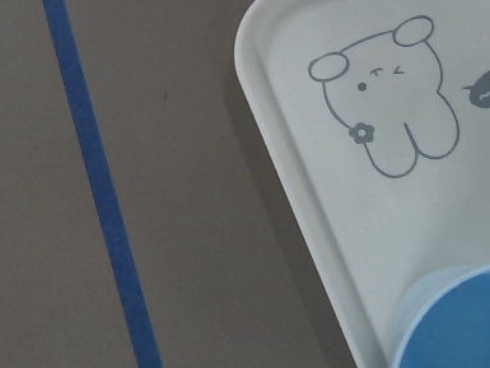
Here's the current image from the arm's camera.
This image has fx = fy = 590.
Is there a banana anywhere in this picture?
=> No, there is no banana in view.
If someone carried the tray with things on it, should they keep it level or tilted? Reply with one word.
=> Level
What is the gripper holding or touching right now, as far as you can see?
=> Nothing that can be seen
Would a ruler show the thing near x=386, y=96 as wider than 30mm? Answer in JSON.
=> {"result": true}
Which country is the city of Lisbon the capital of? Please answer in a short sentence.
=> Lisbon is the capital of Portugal.
